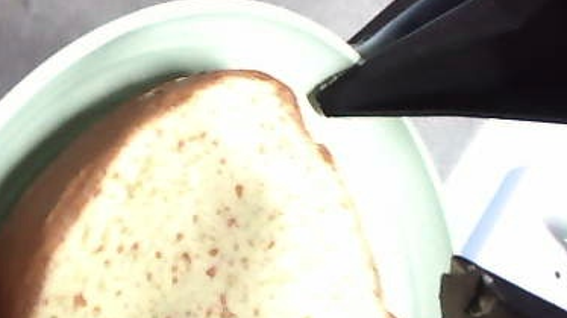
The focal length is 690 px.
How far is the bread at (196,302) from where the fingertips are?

About 1.1cm

